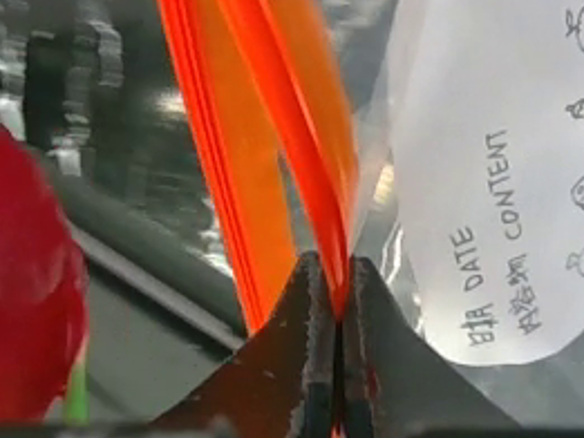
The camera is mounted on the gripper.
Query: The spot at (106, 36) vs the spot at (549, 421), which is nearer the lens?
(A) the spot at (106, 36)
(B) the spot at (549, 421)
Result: B
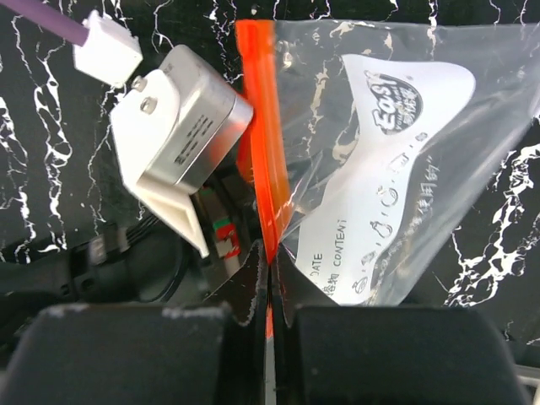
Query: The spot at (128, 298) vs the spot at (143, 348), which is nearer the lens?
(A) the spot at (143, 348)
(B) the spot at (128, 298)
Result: A
